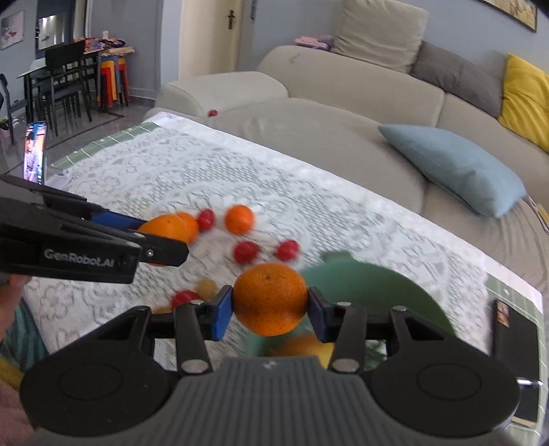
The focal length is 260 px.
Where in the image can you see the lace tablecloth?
(171,171)

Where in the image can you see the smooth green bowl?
(377, 284)

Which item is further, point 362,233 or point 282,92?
point 282,92

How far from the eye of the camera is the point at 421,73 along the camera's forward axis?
89.9 centimetres

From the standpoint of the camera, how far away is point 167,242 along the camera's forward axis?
15.1 cm

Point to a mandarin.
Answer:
(270, 298)

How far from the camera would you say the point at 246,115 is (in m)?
0.80

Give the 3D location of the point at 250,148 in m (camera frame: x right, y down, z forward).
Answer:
(-0.049, -0.199, 0.599)

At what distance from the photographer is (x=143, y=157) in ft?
1.72

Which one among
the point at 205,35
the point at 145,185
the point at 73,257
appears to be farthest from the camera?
the point at 205,35

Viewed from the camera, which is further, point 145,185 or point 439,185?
point 439,185

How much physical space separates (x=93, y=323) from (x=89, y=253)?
0.22 metres

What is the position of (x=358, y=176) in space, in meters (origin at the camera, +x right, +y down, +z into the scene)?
(0.203, -0.127, 0.570)

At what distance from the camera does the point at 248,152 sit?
58.5 cm

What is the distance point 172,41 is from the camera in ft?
5.82

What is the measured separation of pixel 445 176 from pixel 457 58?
838mm

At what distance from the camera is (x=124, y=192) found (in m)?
0.42

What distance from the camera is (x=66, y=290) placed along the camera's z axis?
0.25 metres

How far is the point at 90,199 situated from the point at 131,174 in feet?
0.34

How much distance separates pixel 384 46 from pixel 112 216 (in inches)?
53.12
